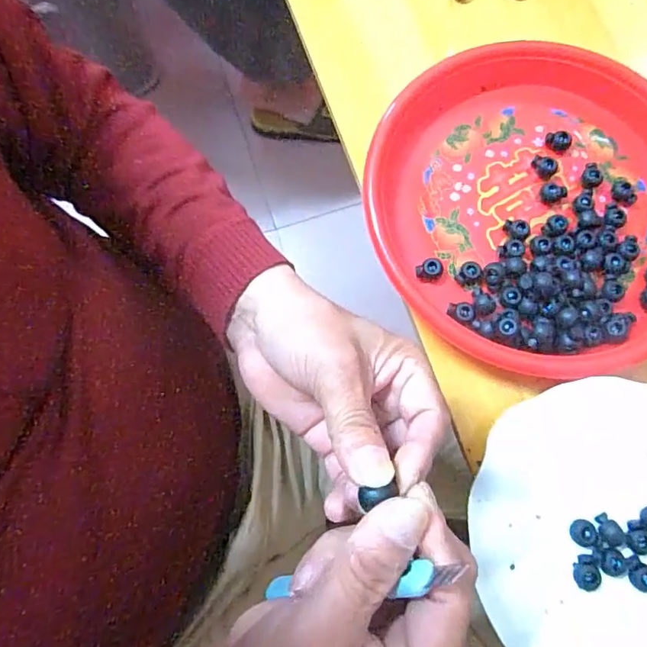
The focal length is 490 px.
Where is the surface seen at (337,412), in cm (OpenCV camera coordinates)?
(0.7, 4.0, 22.8)

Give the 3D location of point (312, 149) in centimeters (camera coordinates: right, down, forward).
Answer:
(-2.0, -33.7, 94.3)

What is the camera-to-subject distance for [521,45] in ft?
1.17

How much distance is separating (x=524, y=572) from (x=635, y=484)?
0.307 feet

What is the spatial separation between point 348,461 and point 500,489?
14.5 centimetres

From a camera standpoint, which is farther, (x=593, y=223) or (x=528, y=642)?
(x=593, y=223)

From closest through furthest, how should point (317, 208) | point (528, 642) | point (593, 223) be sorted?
point (528, 642) → point (593, 223) → point (317, 208)

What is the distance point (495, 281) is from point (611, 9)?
11.39 inches

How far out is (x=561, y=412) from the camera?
312 millimetres

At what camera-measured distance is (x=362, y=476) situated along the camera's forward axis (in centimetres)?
20.7

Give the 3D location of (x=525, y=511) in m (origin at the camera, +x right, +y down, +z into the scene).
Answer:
(0.128, 0.118, 0.310)

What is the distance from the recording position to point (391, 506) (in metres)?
0.20

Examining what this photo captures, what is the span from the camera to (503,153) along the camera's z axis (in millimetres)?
365

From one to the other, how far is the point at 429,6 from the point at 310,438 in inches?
15.02

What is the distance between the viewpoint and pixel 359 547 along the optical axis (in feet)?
0.63

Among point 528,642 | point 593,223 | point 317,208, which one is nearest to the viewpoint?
point 528,642

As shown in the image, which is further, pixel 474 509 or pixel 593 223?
pixel 593 223

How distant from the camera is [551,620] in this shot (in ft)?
0.96

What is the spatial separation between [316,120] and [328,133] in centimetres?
3.5

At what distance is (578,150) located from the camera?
36.0 centimetres

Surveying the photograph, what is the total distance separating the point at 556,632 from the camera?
0.952ft

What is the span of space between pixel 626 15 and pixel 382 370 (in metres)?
0.41
